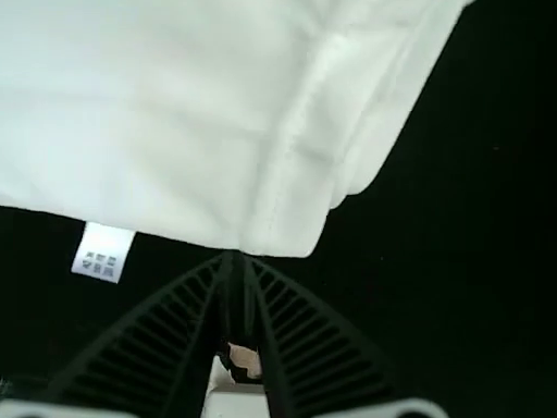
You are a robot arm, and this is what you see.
Could you work out the distance between point (x=497, y=282) and the care tag at (x=99, y=261) (centimeters)?

Somewhere around 16.9 centimeters.

Does the gap between the lens and the care tag at (x=99, y=261) exceed 44 centimeters?

nope

How far are point (x=84, y=240) and point (x=493, y=247) from each other (centimeters)?

Best guess: 16.6 centimeters.

Distance of point (x=316, y=373) from the lens (centimeters)?

Depth: 9.2 centimeters.

What is the true 3D distance from point (x=4, y=336) to point (x=411, y=144) (centimeters)?

I get 22.6 centimeters.

Give the 3D distance separating point (x=85, y=231) and point (x=316, y=373). (Unit: centimeters)

approx 14.1 centimeters

Give the depth of point (x=84, y=240) relative to the camera. (Unit: centimeters)

Roughly 20.5 centimeters from the viewpoint.

Please tell me the depth of point (x=4, y=336) as seen from the camera. (Unit: centimeters)

Its depth is about 25.6 centimeters.

